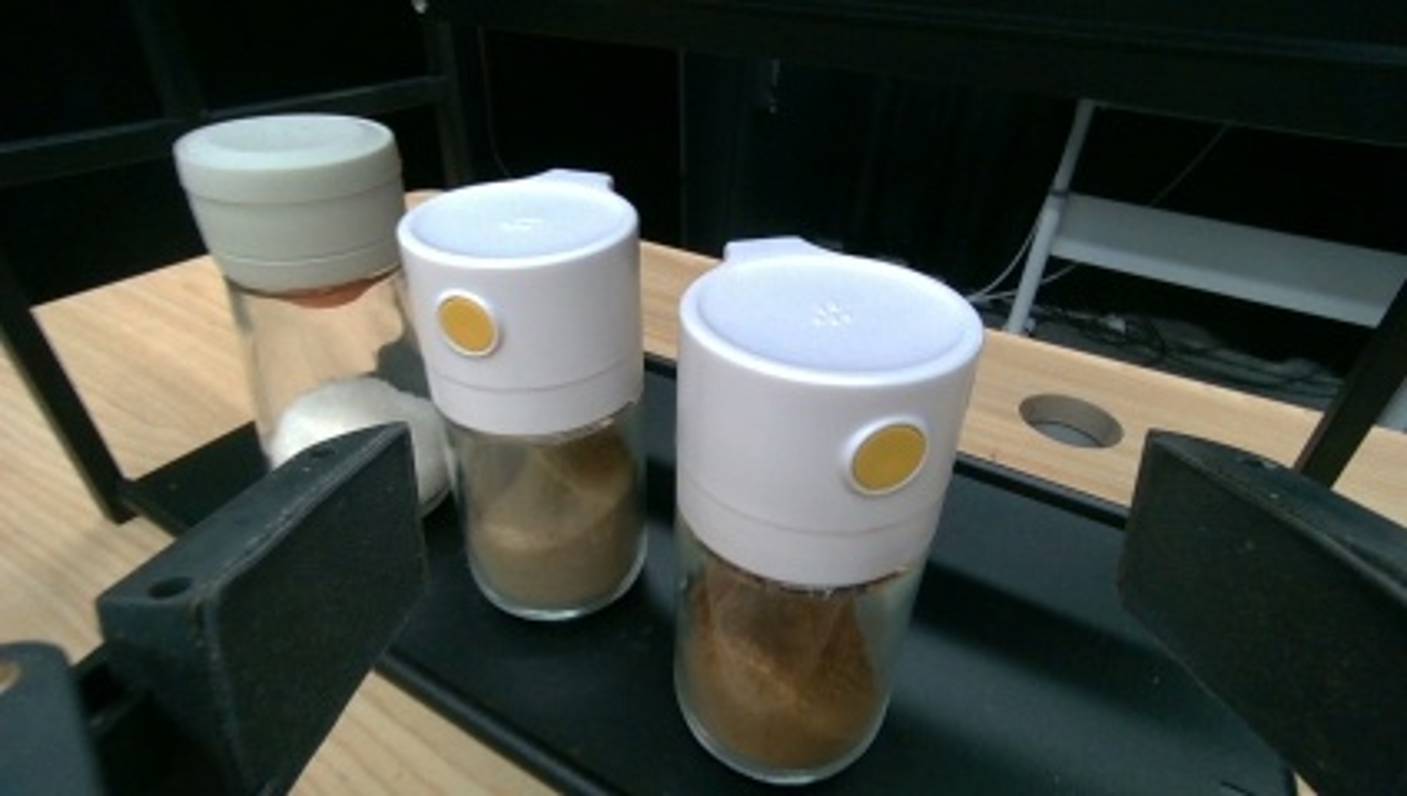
- width across the white cap at (827, 339): 5 centimetres.
- point-to-point distance the white-lidded jar at (290, 177)–the round yellow button at (890, 452): 17 centimetres.
